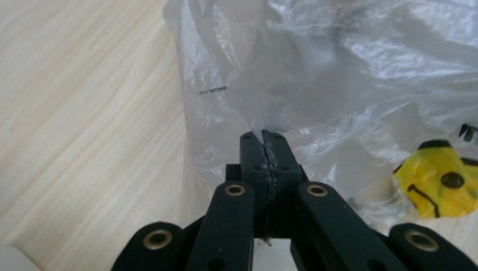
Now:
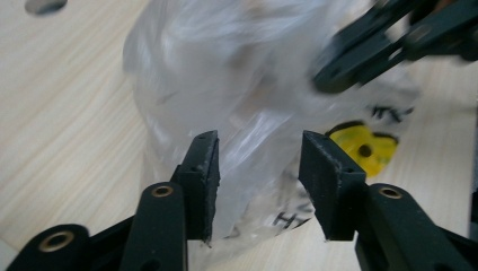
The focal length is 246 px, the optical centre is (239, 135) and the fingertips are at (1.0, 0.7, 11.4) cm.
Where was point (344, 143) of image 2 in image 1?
[420, 167]
